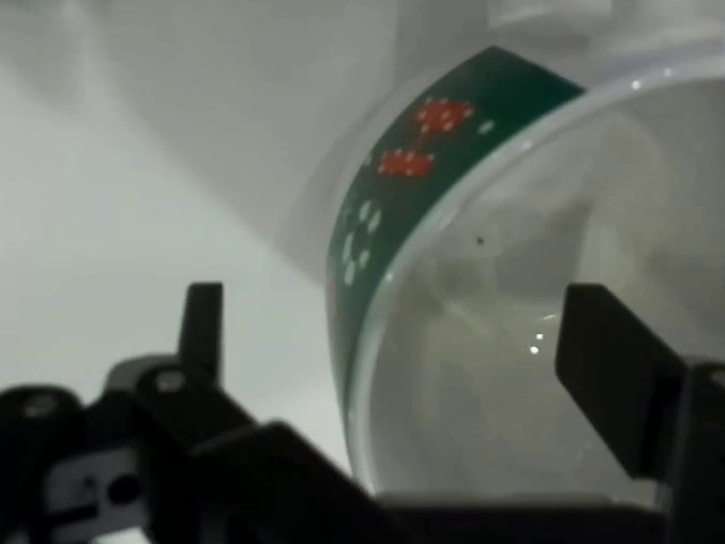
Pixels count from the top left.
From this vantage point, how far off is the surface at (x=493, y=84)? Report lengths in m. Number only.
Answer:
0.14
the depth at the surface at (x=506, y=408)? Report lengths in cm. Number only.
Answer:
23
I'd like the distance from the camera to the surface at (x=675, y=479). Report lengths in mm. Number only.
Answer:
98
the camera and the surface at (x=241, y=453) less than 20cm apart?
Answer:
yes
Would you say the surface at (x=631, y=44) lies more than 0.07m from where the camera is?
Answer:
yes
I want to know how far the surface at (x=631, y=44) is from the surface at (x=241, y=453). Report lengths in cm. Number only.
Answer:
9
